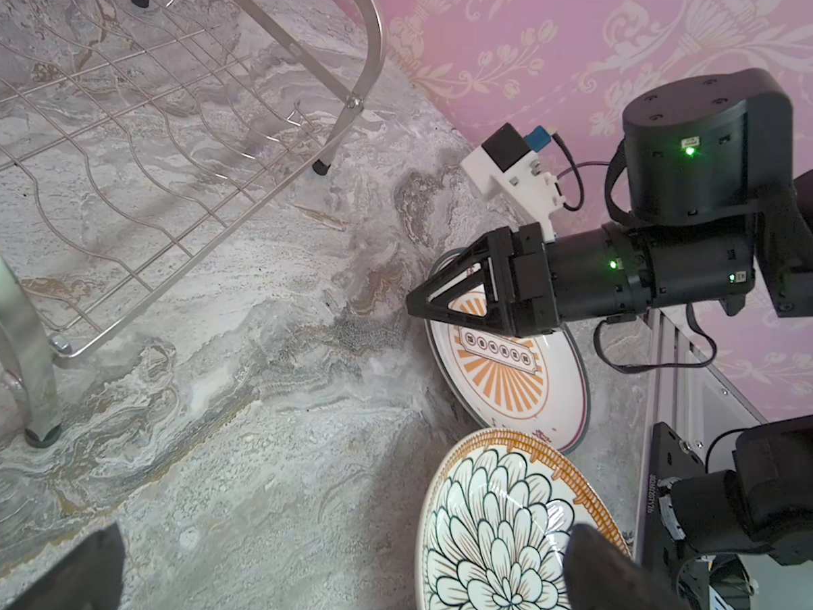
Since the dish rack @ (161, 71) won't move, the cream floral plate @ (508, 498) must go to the left in the image to meet it.
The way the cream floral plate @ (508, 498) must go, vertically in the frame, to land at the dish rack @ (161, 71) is up.
